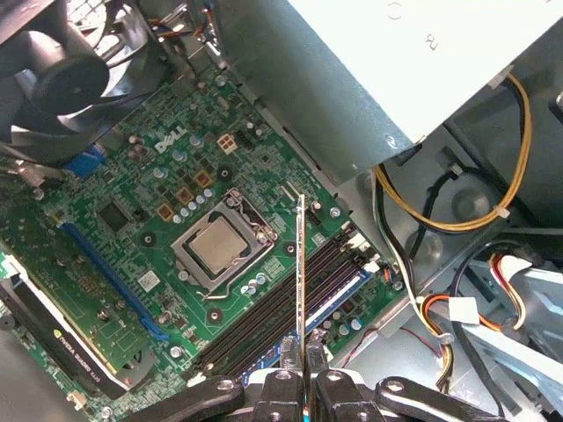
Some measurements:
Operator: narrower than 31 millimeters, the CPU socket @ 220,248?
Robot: No.
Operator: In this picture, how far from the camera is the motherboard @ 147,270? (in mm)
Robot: That's 258 millimeters.
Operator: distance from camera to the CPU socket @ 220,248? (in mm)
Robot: Depth: 254 millimeters.
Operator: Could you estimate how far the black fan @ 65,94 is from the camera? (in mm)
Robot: It's about 160 millimeters away.
